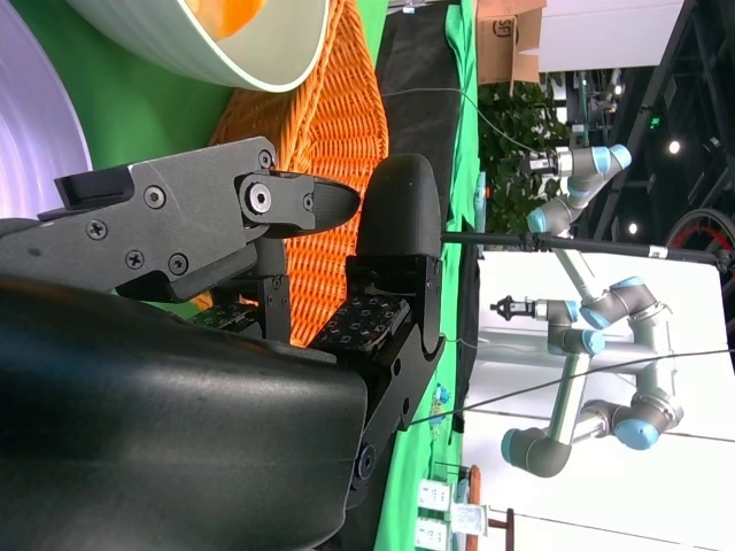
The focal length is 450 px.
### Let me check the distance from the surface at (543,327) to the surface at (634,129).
520 centimeters

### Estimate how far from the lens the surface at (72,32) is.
21 centimeters

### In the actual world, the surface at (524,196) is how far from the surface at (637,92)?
220 centimeters

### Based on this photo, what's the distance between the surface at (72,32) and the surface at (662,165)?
661 centimeters

